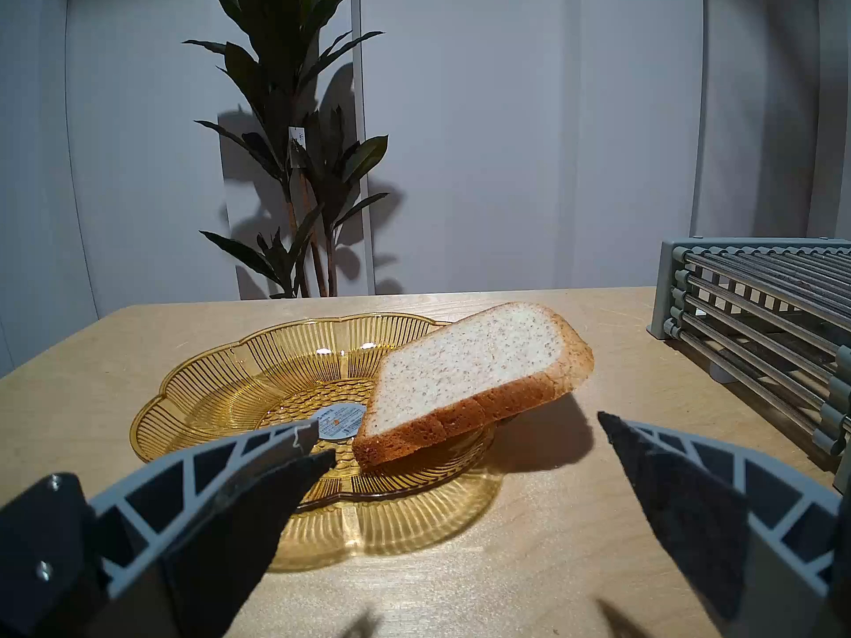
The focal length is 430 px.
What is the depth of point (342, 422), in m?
0.26
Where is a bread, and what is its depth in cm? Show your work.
Pixel: (509, 358)
Opposite edges: (366, 412), (577, 333)
Apparent span = √((577 - 366)² + (412 - 333)²) = 225 px
Real span ≈ 12.8 cm
Depth = focal length · real span / apparent span = 430 · 12.8 / 225 = 24.5 cm
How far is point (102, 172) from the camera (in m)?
1.54
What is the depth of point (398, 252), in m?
1.78
